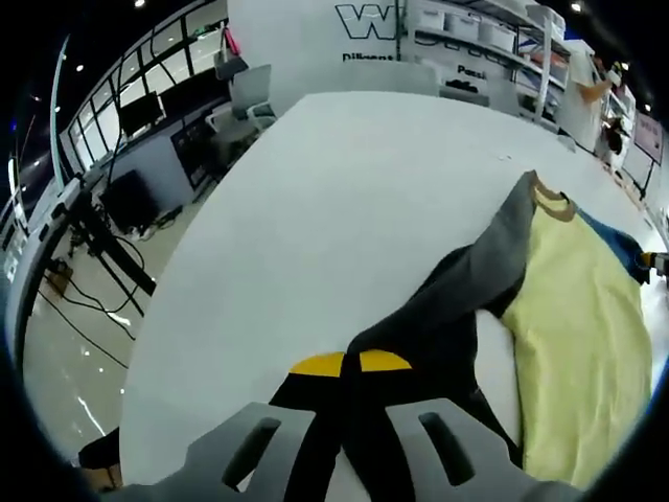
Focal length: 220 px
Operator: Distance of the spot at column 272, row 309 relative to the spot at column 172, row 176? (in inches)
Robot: Just about 72.4 in.
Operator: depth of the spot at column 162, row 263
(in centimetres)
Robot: About 112.5 cm from the camera.
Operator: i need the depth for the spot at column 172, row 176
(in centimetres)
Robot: That's 131.6 cm.
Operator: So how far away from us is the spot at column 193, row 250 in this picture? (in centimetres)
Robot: Maybe 19.2 cm.
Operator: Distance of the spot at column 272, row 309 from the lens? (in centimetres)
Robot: Roughly 14.9 cm.
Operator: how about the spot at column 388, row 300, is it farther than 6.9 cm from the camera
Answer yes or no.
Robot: Yes.
